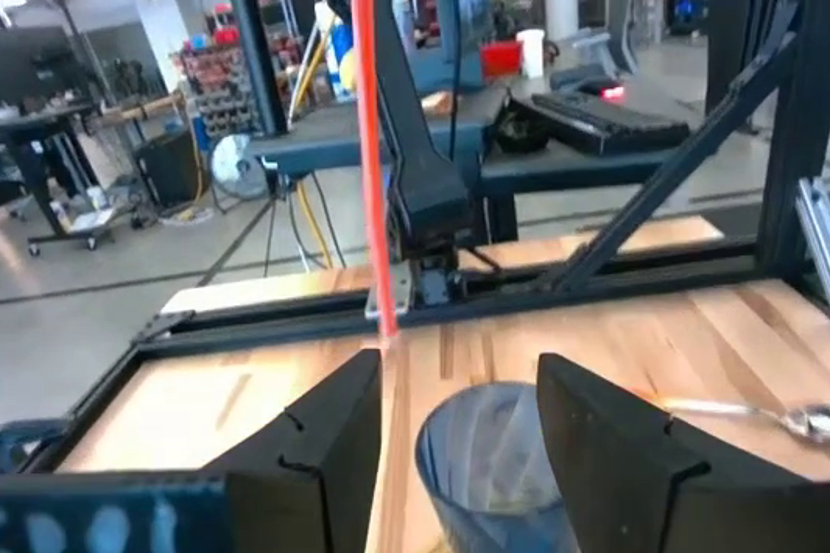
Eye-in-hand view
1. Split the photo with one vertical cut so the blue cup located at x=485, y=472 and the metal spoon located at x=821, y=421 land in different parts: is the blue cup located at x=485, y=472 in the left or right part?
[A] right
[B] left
B
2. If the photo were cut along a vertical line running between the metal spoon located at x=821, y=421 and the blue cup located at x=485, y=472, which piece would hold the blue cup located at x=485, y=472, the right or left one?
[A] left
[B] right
A
